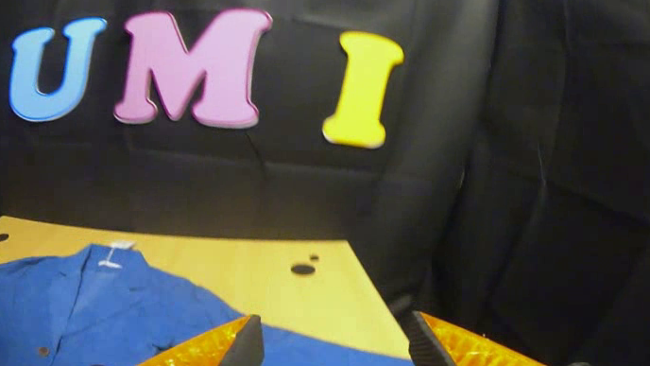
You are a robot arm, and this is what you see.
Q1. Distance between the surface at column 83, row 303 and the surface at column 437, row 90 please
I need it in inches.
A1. roughly 37 inches

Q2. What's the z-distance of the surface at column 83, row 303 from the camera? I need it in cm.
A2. About 33 centimetres.

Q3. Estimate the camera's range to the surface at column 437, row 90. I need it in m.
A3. Estimated at 0.72 metres.

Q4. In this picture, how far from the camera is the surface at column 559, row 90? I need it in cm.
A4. It's about 50 centimetres away.

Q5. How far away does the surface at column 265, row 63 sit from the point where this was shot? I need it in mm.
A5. 619 millimetres or so.

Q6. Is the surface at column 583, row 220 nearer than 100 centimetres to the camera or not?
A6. Yes.

